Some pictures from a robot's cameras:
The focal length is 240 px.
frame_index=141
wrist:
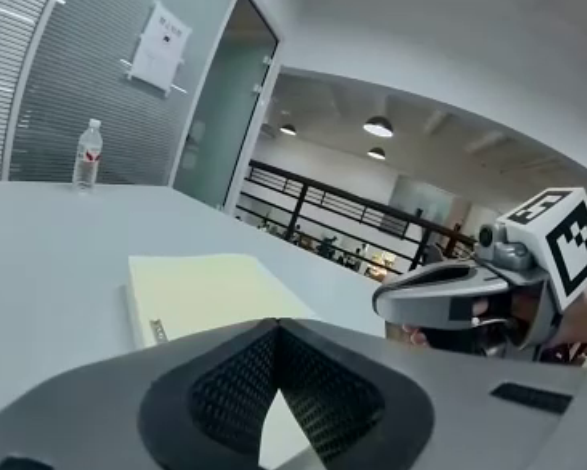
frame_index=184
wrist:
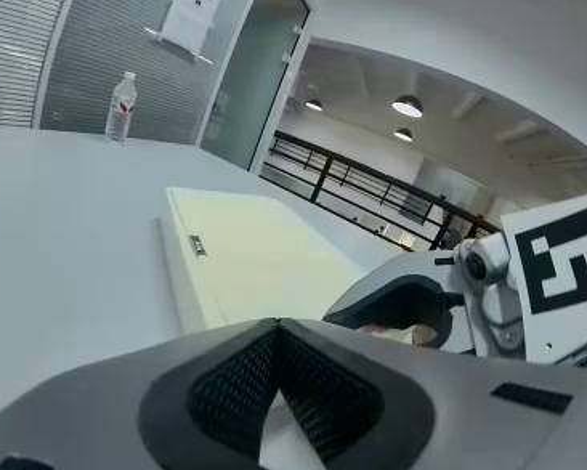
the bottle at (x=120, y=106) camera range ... 21 in
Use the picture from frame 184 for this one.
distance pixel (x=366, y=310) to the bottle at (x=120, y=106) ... 31 in
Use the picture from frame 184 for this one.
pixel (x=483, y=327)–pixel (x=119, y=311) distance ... 11 in
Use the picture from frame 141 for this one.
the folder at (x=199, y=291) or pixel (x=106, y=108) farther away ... Pixel (x=106, y=108)
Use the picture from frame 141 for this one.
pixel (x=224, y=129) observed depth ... 85 in
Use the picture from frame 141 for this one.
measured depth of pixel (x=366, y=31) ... 77 in
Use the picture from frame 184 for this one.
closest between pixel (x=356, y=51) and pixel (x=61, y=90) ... Pixel (x=61, y=90)
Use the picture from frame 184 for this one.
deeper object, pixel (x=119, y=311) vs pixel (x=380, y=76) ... Pixel (x=380, y=76)
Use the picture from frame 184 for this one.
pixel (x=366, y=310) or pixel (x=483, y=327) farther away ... Pixel (x=366, y=310)
